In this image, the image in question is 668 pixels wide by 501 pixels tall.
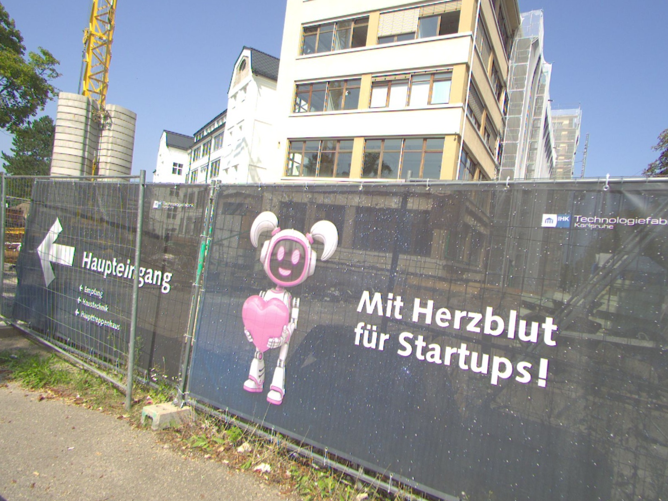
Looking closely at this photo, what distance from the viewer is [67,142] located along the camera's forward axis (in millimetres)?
18186

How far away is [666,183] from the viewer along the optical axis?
1.89 metres

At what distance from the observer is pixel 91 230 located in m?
4.63

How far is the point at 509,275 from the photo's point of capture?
2213mm

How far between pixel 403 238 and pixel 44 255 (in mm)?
4758

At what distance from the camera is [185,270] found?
12.1 feet

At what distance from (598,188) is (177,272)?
10.8 ft

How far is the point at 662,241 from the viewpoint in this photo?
1.85 m

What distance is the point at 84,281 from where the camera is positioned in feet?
14.7

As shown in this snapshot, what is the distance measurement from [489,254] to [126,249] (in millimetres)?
3578

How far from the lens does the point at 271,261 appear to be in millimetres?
3151

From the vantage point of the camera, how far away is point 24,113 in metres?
18.7

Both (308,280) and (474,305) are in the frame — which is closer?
(474,305)

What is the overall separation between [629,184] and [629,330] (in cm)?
68

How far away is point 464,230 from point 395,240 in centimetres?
44

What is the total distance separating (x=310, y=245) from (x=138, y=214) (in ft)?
6.93

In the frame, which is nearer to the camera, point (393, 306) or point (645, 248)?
point (645, 248)

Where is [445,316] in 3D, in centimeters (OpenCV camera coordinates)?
(66, 38, 241)

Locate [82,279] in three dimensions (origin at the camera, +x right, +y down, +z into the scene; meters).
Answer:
(-2.79, 0.31, 4.71)

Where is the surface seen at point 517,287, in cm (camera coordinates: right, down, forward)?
(100, 19, 219)

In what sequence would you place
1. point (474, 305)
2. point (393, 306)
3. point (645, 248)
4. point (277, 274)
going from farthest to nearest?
point (277, 274) → point (393, 306) → point (474, 305) → point (645, 248)

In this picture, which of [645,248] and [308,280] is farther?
[308,280]

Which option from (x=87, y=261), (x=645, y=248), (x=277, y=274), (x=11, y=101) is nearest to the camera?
(x=645, y=248)
